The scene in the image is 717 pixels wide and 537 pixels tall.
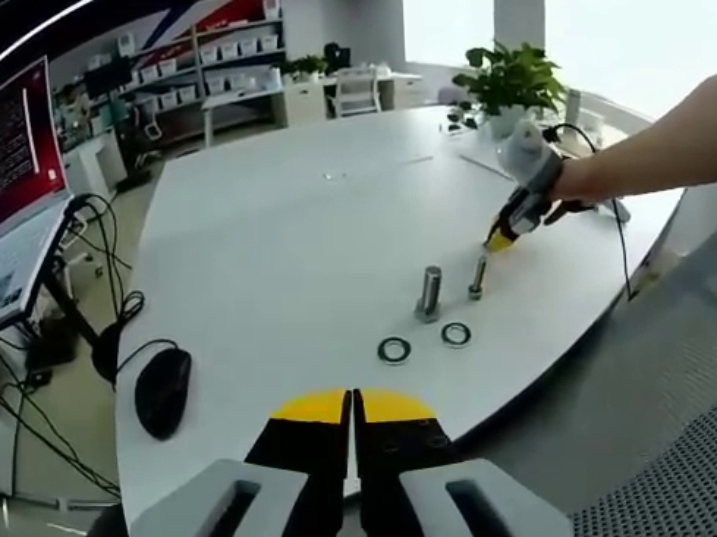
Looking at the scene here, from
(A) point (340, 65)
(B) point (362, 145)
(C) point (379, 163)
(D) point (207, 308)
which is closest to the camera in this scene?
(D) point (207, 308)

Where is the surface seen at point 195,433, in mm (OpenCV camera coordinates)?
(-163, 172, 253)

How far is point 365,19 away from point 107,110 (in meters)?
4.355

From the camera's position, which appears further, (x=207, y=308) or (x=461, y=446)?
(x=207, y=308)

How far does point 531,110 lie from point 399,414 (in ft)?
3.693

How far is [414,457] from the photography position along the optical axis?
72 mm

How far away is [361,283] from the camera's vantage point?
16.50 inches

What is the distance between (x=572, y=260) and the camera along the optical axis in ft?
1.396

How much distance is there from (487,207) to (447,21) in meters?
3.702

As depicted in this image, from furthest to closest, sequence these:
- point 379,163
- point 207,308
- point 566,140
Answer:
point 566,140, point 379,163, point 207,308

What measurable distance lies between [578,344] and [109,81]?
14.928 ft

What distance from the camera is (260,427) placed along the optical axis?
266 millimetres

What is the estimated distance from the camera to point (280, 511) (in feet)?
0.154

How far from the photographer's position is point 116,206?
9.054 feet

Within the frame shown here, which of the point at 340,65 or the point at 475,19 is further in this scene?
the point at 340,65

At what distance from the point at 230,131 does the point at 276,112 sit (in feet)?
4.374

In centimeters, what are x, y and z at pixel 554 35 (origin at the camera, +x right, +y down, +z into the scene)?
(164.0, -184.9, 160.2)

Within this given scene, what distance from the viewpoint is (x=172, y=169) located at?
90.1 centimetres

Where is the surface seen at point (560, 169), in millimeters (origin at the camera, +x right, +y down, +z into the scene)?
(252, -118, 310)

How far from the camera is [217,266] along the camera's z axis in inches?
18.31

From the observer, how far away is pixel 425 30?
315.5 cm

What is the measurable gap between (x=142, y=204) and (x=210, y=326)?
3.209 meters
